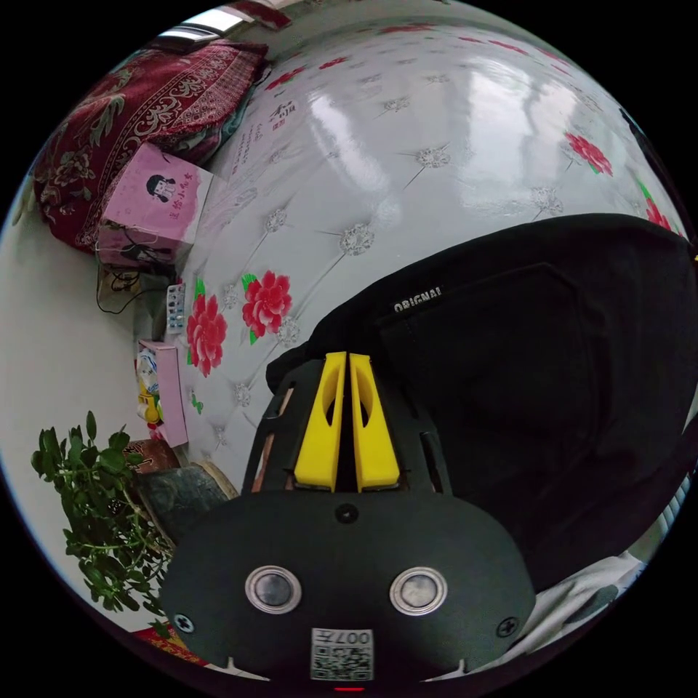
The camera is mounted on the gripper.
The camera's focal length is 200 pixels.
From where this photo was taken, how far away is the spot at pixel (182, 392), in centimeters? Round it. 31
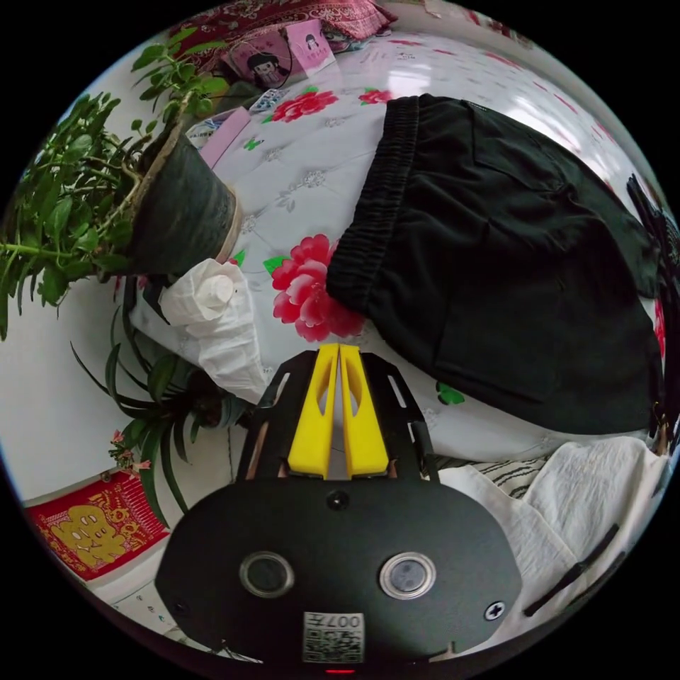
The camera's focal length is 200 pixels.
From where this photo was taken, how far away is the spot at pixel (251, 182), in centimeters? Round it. 21
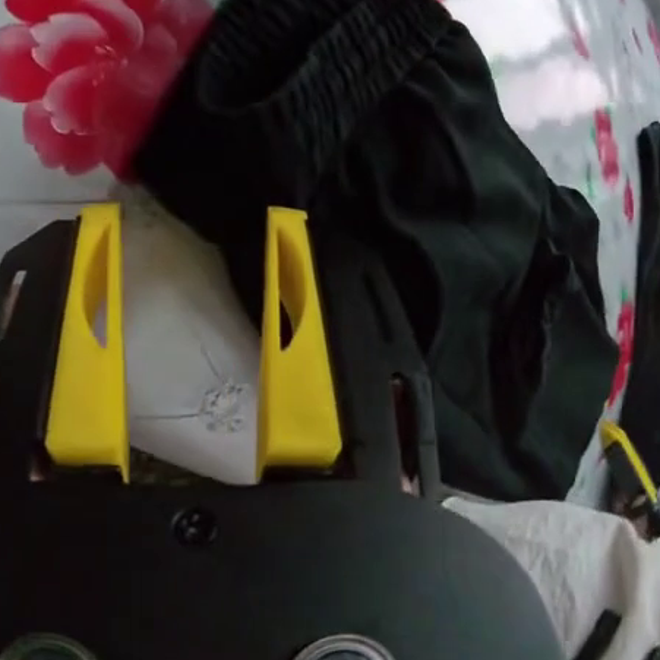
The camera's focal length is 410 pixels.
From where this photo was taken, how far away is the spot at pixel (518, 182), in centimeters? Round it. 27
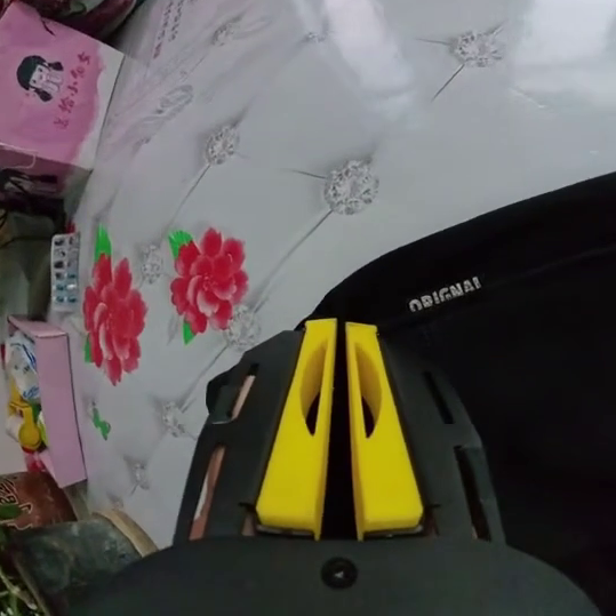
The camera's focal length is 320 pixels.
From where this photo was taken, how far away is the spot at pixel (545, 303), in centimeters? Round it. 12
